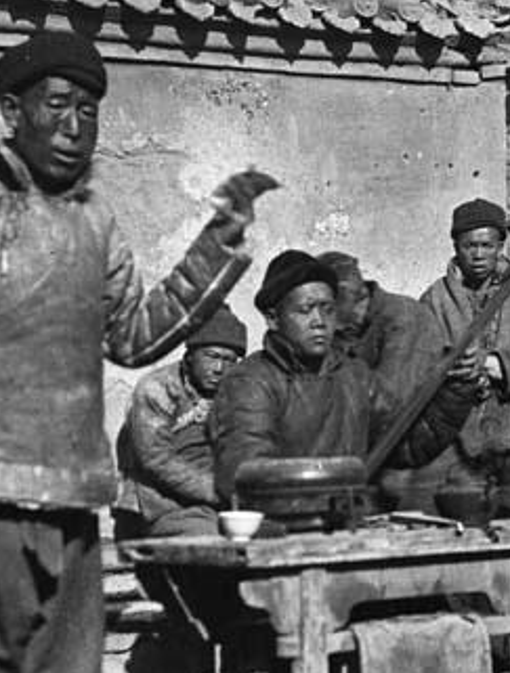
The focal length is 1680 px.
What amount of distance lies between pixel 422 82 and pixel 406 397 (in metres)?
3.11

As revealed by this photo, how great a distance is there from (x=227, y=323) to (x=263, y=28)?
1.76 metres

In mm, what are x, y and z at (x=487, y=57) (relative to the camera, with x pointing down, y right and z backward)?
(-1470, 1227, -8790)

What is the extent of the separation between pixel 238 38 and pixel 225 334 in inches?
69.5

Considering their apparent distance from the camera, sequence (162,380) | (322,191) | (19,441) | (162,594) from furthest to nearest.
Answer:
(322,191) → (162,380) → (162,594) → (19,441)

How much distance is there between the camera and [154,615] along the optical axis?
277 inches

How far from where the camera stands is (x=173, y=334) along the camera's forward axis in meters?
4.19

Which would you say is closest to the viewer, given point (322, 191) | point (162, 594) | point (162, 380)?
point (162, 594)

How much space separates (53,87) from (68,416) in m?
0.78

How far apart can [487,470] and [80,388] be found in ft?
10.6

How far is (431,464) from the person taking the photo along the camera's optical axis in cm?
645

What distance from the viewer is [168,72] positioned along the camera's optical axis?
7994 millimetres

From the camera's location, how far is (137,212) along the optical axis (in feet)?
26.0

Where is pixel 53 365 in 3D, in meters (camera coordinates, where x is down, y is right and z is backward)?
(0.07, -0.47, -3.92)

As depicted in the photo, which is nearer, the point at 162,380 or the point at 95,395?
the point at 95,395

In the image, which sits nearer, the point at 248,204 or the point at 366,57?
the point at 248,204

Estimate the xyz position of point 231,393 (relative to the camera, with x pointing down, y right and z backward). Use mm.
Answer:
(177, -72, -5271)

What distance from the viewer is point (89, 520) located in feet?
13.2

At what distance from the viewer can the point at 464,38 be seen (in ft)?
28.6

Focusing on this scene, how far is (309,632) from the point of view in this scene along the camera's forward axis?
174 inches

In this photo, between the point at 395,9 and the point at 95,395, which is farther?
the point at 395,9

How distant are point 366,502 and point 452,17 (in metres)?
4.45

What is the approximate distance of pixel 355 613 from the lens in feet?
17.6
